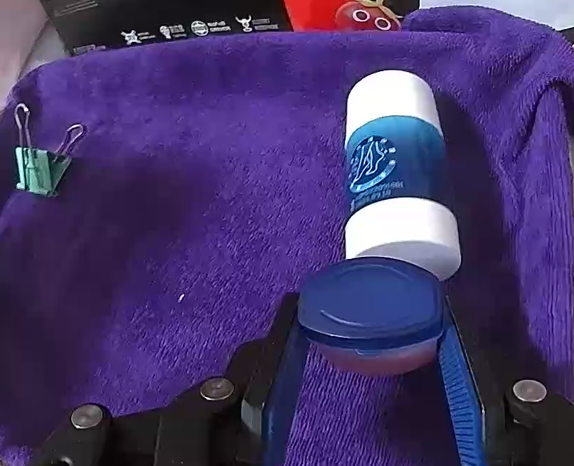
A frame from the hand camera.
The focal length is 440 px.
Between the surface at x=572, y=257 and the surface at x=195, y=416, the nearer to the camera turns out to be the surface at x=195, y=416.
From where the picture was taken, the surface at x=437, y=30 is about 16 cm away.
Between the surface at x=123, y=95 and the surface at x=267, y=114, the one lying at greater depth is the surface at x=123, y=95.
